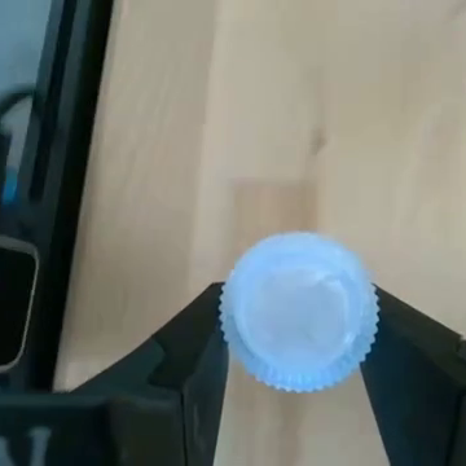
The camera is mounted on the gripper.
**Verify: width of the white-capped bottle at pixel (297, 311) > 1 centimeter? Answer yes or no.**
Yes

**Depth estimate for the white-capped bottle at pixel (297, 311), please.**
Roughly 83 millimeters

